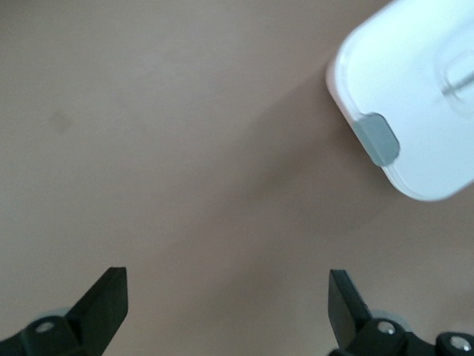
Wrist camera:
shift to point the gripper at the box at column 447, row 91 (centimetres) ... right by 23.8 and up by 10.7
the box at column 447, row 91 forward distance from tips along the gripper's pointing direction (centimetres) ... 24.1
